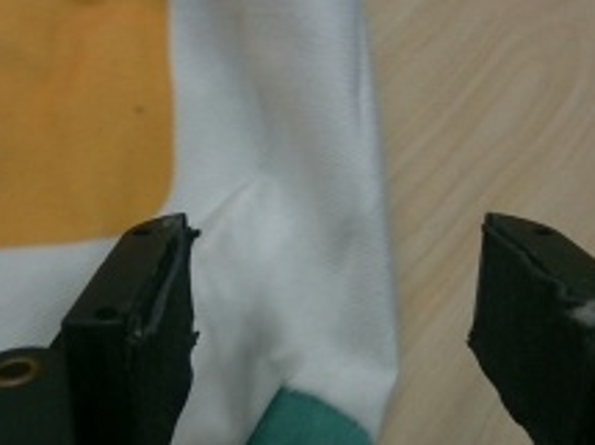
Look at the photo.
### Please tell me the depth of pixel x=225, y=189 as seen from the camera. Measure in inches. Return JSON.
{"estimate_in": 6.7}

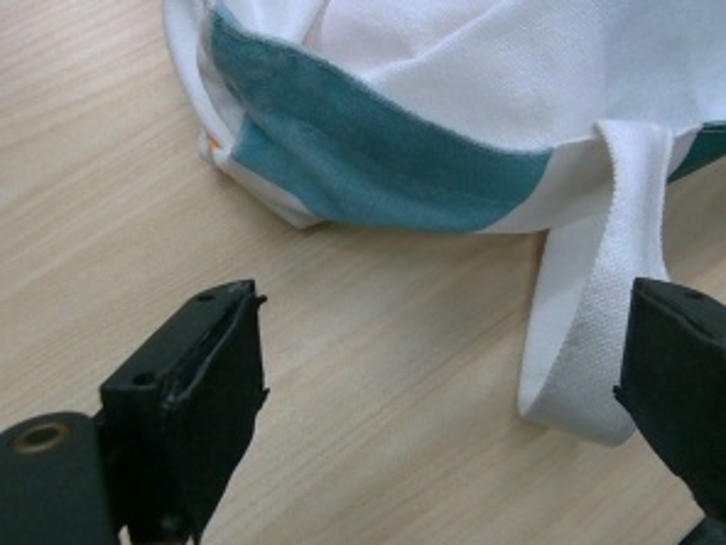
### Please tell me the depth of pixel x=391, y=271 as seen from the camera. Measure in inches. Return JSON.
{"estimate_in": 7.2}

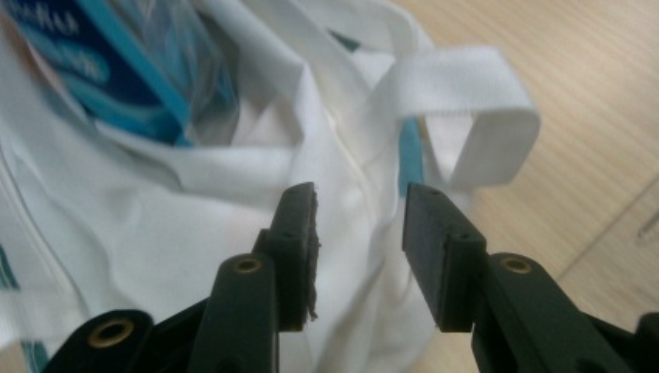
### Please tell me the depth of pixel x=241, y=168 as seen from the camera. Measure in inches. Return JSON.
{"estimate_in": 6.0}

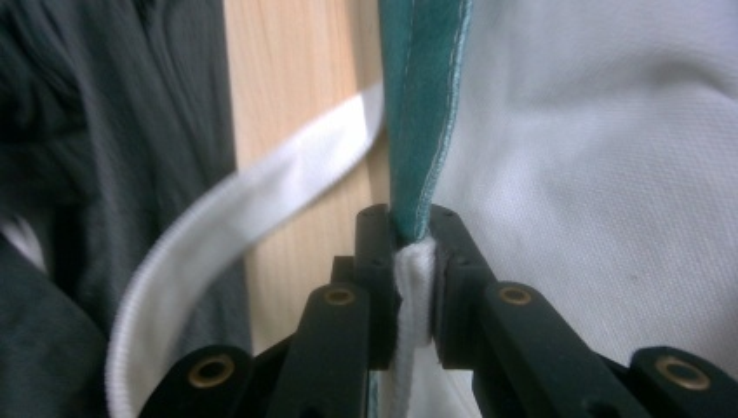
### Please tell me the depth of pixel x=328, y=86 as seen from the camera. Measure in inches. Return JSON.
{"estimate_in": 5.7}

